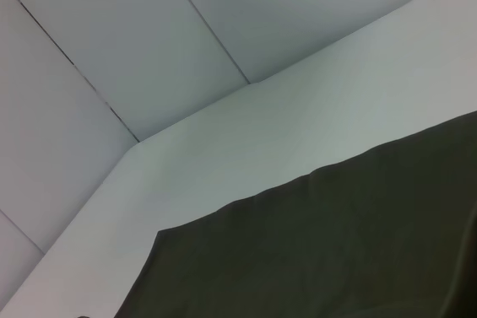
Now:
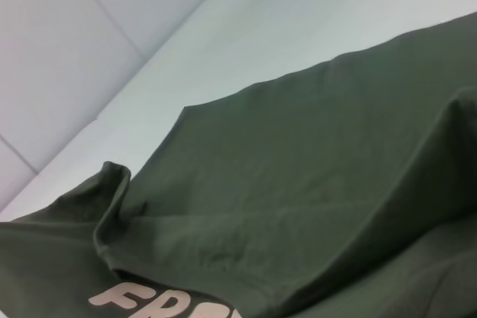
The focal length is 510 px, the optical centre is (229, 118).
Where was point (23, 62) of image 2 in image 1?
out of view
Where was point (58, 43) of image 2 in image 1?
out of view
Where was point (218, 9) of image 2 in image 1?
[127, 187]
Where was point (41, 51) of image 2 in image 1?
out of view
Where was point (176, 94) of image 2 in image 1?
out of view
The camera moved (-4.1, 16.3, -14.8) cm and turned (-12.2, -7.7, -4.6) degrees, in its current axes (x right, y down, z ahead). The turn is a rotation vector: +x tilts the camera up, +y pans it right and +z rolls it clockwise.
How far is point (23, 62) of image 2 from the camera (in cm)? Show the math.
Match in image 1: out of view, so can't triangulate
Depth ≈ 104.3 cm
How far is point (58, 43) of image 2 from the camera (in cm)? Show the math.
Match in image 1: out of view, so can't triangulate
Depth ≈ 110.7 cm
